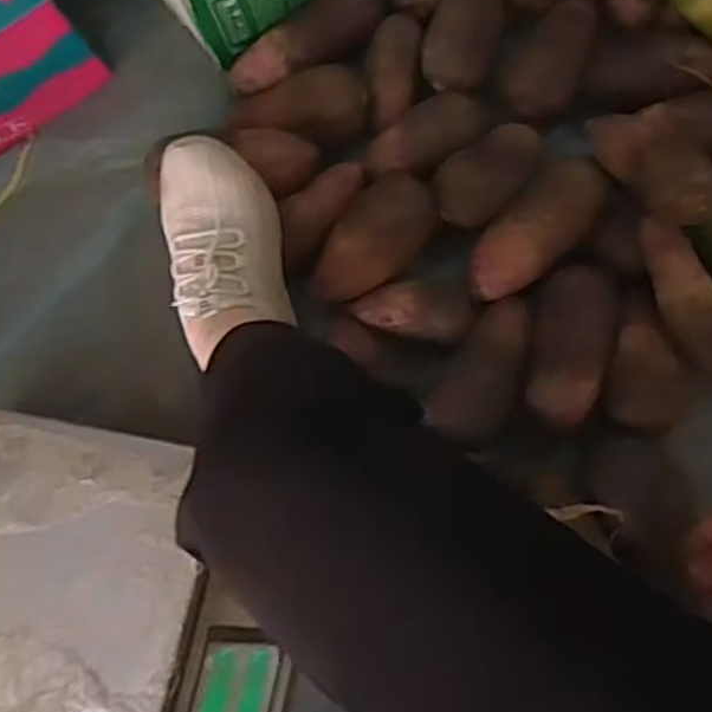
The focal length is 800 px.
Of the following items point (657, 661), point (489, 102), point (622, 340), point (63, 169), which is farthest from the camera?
point (63, 169)

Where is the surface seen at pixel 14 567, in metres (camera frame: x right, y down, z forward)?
(-0.263, 0.161, 0.692)

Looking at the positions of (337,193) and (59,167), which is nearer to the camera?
(337,193)

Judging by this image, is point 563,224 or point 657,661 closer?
point 657,661

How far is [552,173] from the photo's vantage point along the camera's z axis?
0.732m

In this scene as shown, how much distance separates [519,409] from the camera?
2.397 feet

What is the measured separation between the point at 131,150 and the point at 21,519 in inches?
14.58

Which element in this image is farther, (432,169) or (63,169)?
(63,169)

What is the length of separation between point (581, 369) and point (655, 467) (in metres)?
0.107

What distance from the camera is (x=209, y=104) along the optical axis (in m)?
0.848

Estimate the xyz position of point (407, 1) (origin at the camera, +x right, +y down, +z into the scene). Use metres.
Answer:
(0.053, -0.373, 0.810)

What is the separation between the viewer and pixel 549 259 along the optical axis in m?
0.720

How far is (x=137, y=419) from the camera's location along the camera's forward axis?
0.813 m

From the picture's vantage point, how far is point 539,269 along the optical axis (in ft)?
2.368

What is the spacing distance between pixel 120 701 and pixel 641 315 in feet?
1.698

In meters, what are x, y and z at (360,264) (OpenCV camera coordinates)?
(0.005, -0.085, 0.742)

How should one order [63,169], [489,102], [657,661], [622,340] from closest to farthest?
1. [657,661]
2. [622,340]
3. [489,102]
4. [63,169]

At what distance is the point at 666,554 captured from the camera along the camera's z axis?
666 millimetres

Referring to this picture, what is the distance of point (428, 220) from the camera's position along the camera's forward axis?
2.502 ft

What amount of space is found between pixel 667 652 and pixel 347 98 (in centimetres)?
56.7

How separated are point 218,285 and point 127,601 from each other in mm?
252

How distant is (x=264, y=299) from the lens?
714 millimetres

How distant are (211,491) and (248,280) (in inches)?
12.60
